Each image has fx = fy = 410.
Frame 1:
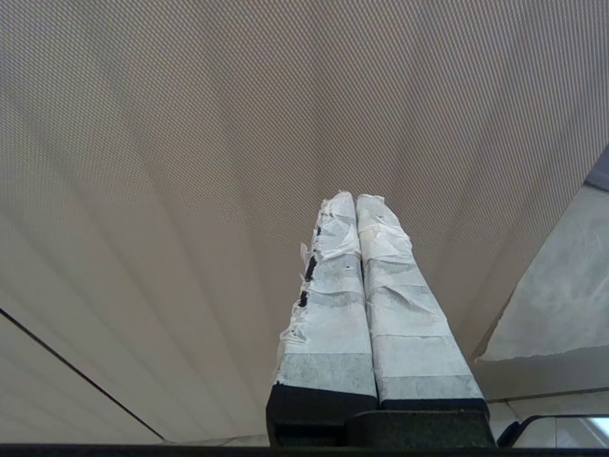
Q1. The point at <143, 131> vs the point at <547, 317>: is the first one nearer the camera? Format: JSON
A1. {"answer": true}

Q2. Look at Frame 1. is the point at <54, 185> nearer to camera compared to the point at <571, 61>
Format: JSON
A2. {"answer": false}

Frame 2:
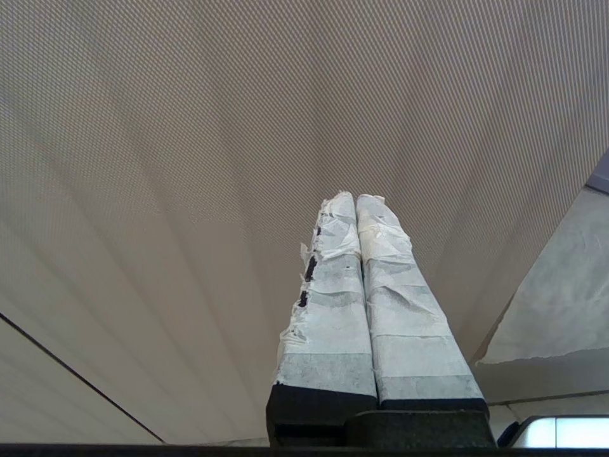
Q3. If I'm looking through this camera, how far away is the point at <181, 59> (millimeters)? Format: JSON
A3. {"answer_mm": 195}

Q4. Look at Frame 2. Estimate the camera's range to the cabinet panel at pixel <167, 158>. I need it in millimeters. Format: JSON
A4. {"answer_mm": 242}

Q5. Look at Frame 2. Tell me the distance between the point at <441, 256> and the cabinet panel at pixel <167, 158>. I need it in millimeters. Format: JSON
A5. {"answer_mm": 203}

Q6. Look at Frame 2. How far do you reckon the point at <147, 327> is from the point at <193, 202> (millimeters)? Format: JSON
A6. {"answer_mm": 193}

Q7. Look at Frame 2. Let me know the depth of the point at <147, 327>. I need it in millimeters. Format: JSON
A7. {"answer_mm": 404}

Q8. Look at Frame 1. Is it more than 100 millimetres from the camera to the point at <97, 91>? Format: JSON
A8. {"answer": true}

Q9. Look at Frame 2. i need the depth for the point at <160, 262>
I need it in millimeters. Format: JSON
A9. {"answer_mm": 323}

